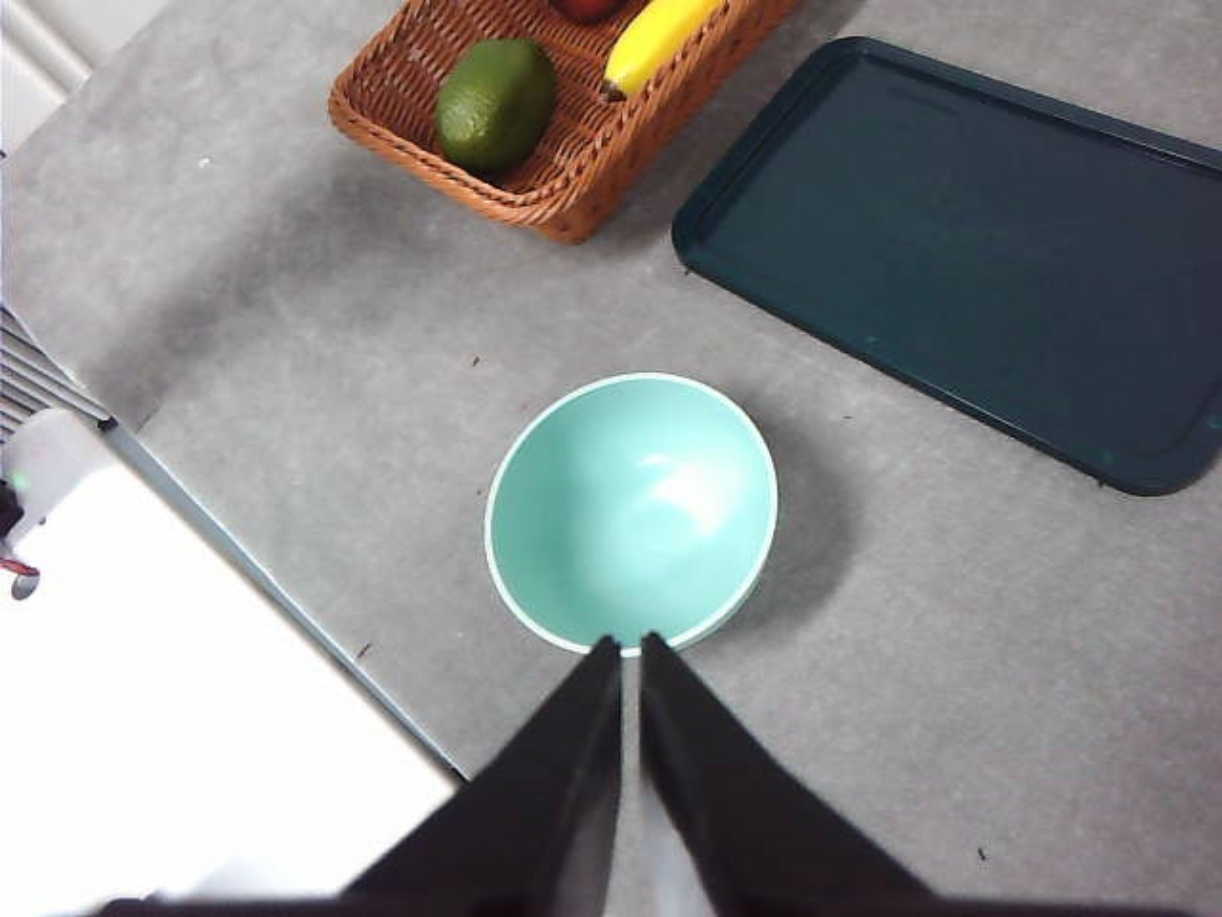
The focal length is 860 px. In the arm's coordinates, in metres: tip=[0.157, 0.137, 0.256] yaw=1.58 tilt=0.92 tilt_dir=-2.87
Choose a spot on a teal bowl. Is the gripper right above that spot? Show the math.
Teal bowl: pixel (631, 524)
Where the gripper would land: (825, 831)
Error right in the image ~ -0.074 m
Error up in the image ~ 0.129 m
Image right, in the arm's axes = (cos(yaw), sin(yaw)) = (cos(1.58), sin(1.58)) = (-0.009, 1.000)
Image up, in the arm's axes = (-sin(yaw), cos(yaw)) = (-1.000, -0.009)
Move = error right * image right + error up * image up = -0.074 * (-0.009, 1.000) + 0.129 * (-1.000, -0.009) = (-0.128, -0.075) m
New position = tip + move = (0.157, 0.137) + (-0.128, -0.075) = (0.029, 0.062) m
Length of the move = sqrt((-0.128)**2 + (-0.075)**2) = 0.148 m
Lined up (within 0.02 m)? 0.148 >= 0.02, so no
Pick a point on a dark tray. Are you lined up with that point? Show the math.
Dark tray: pixel (1003, 243)
Where the gripper would land: (825, 831)
Error right in the image ~ 0.105 m
Error up in the image ~ 0.246 m
Image right, in the arm's axes = (cos(yaw), sin(yaw)) = (cos(1.58), sin(1.58)) = (-0.009, 1.000)
Image up, in the arm's axes = (-sin(yaw), cos(yaw)) = (-1.000, -0.009)
Move = error right * image right + error up * image up = 0.105 * (-0.009, 1.000) + 0.246 * (-1.000, -0.009) = (-0.247, 0.103) m
New position = tip + move = (0.157, 0.137) + (-0.247, 0.103) = (-0.090, 0.240) m
Length of the move = sqrt((-0.247)**2 + 0.103**2) = 0.268 m
Lined up (within 0.02 m)? 0.268 >= 0.02, so no
